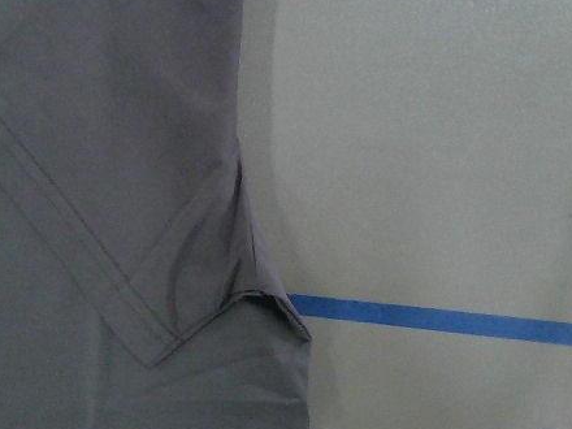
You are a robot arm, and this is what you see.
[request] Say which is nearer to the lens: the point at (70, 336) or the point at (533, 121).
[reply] the point at (533, 121)
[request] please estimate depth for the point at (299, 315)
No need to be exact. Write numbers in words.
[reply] twenty-nine centimetres
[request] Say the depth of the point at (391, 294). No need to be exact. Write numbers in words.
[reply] twenty-eight centimetres
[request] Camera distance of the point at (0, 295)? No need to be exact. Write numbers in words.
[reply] thirty-one centimetres
